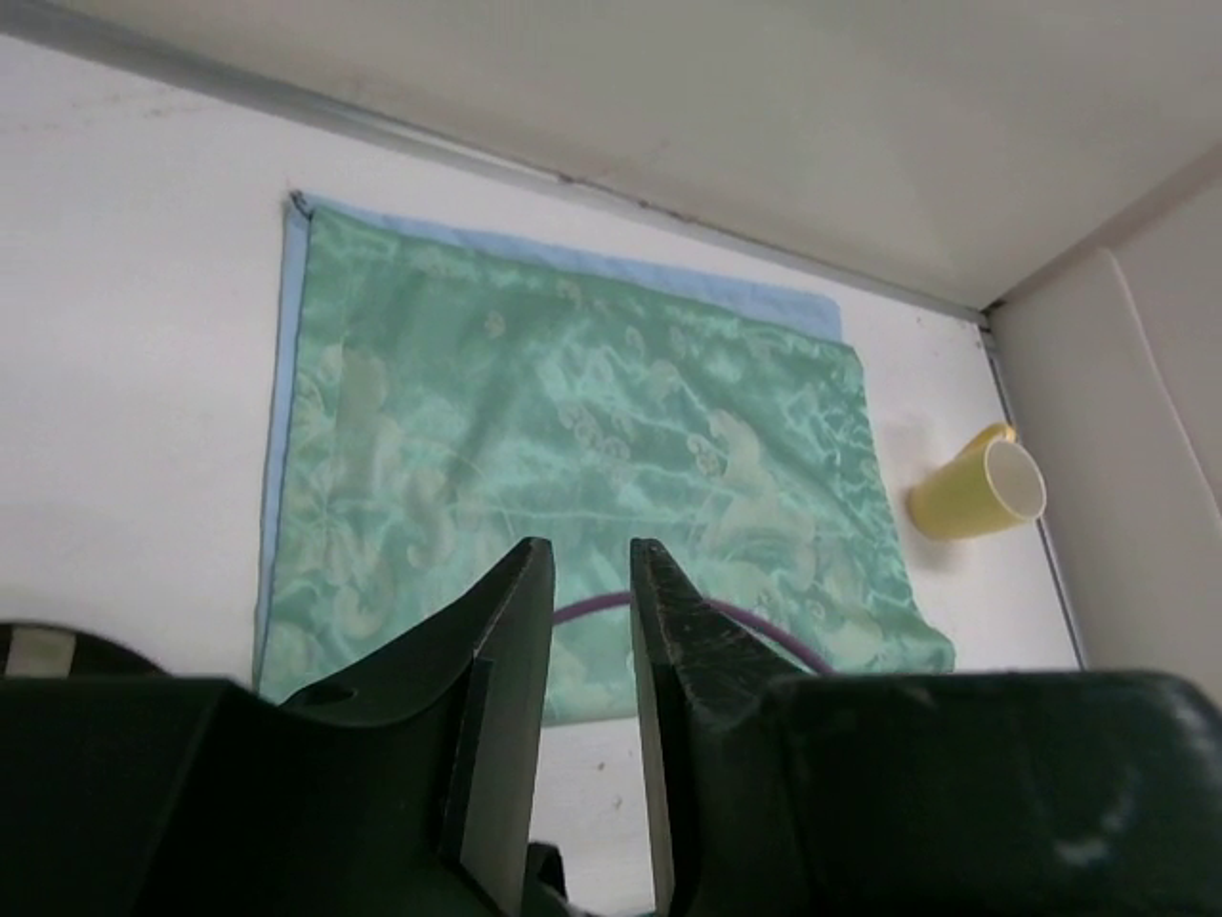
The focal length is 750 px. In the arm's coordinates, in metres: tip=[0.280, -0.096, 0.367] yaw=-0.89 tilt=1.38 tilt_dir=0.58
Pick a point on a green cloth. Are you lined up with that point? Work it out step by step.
Green cloth: pixel (485, 402)
Where the gripper would land, going straight down: (334, 743)
Gap right in the image ≈ 0.072 m
Gap up in the image ≈ 0.246 m
Image right, in the arm's axes = (cos(yaw), sin(yaw)) = (cos(-0.89), sin(-0.89)) = (0.629, -0.777)
Image up, in the arm's axes = (-sin(yaw), cos(yaw)) = (0.777, 0.629)
Move = gap right × image right + gap up × image up = 0.072 × (0.629, -0.777) + 0.246 × (0.777, 0.629) = (0.236, 0.099) m
Target = tip + move = (0.280, -0.096) + (0.236, 0.099) = (0.516, 0.003) m
Length of the move = √(0.236² + 0.099²) = 0.256 m
Lined up (within 0.02 m)? 0.256 ≥ 0.02, so no
